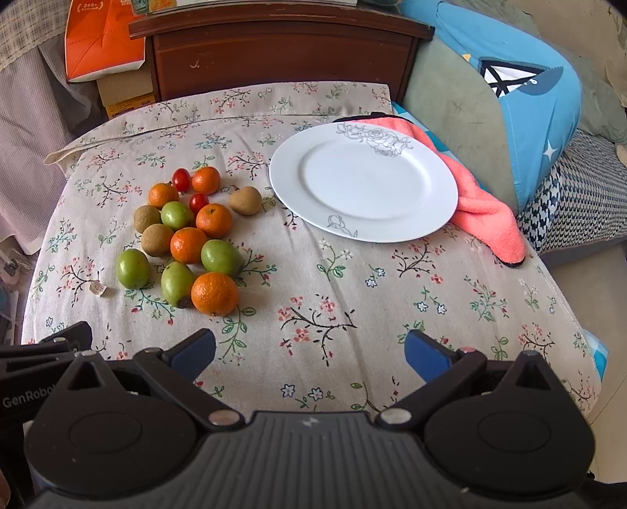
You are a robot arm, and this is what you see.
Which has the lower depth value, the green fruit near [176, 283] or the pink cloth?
green fruit

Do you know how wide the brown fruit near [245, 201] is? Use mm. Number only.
30

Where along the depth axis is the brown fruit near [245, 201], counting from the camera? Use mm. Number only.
247

